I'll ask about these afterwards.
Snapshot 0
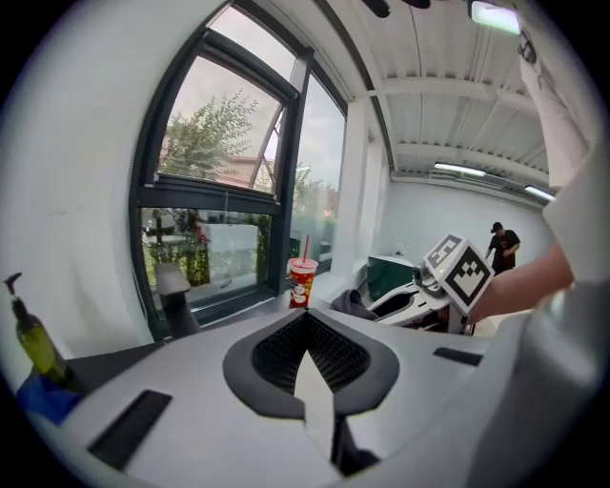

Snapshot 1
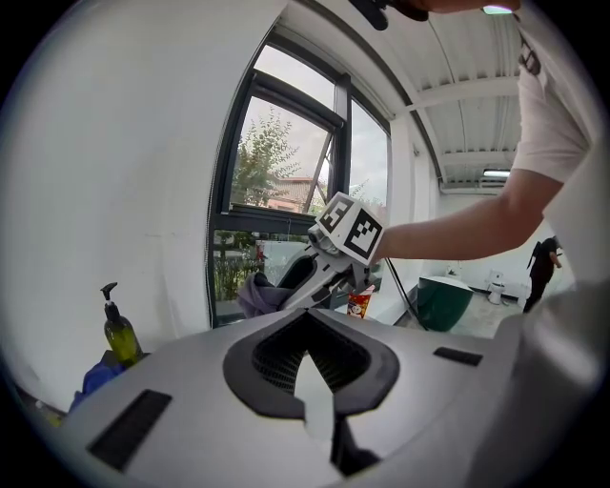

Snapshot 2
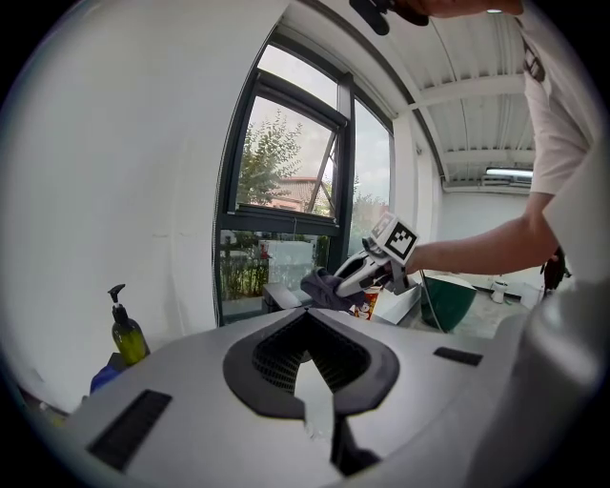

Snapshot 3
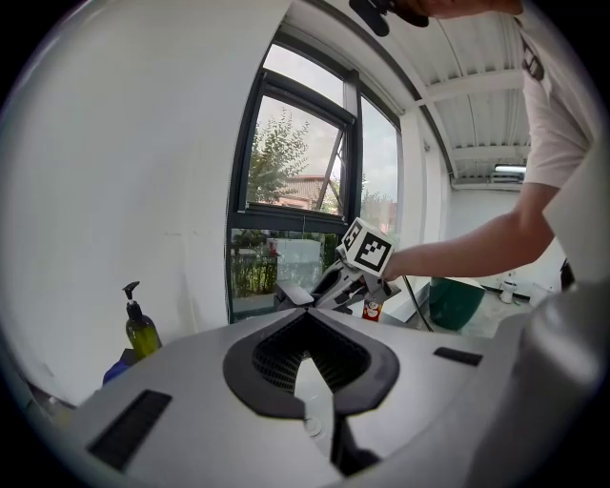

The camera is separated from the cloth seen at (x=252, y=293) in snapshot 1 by 18 cm.
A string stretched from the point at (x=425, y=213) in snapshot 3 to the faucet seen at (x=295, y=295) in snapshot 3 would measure 164 cm.
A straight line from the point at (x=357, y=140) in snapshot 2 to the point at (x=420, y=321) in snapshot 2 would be 229 cm long.
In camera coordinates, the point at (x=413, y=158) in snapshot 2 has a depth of 119 cm.
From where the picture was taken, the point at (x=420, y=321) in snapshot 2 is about 146 cm away.
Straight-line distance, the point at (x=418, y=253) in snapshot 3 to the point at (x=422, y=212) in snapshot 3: 137 cm.
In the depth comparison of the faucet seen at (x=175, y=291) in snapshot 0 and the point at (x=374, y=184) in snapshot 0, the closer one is the faucet seen at (x=175, y=291) in snapshot 0.
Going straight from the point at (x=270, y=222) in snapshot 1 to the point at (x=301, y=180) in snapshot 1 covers 37 cm.
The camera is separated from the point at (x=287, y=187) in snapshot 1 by 81 cm.
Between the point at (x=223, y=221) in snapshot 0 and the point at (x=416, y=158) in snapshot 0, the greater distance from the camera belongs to the point at (x=416, y=158) in snapshot 0.
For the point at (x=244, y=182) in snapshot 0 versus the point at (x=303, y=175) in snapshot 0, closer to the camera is the point at (x=244, y=182) in snapshot 0.
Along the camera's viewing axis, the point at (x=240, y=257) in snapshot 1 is 76 cm out.
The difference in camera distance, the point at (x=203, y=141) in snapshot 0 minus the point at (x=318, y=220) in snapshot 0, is -106 cm.
